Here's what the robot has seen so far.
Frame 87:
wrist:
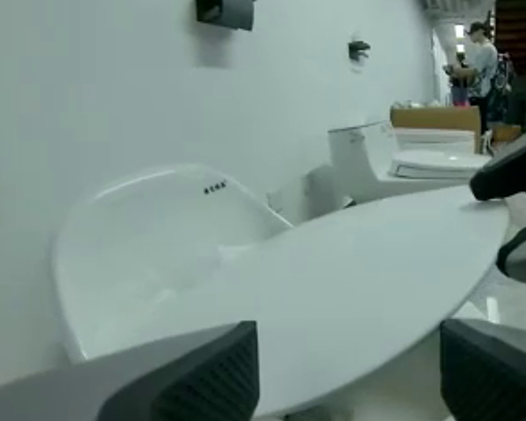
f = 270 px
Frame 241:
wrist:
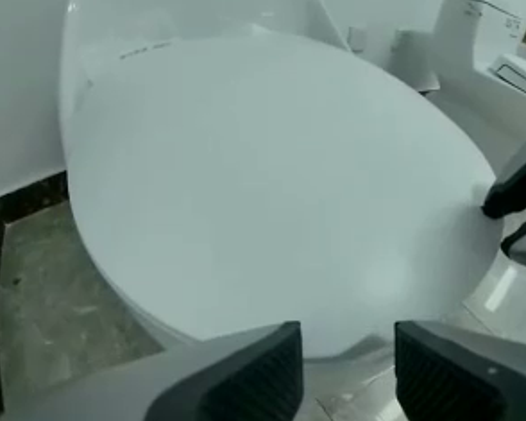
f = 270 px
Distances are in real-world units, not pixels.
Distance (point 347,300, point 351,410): 1.5 ft.
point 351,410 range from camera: 1.4 ft.
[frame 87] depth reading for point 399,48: 7.6 ft.
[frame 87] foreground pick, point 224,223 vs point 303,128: Point 224,223.
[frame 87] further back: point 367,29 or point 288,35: Point 367,29.
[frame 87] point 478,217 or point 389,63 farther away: Point 389,63.
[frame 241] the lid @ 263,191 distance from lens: 0.6 ft.
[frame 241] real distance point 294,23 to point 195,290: 1.5 ft.
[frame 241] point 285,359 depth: 0.3 ft.
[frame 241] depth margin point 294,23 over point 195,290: 0.9 ft.
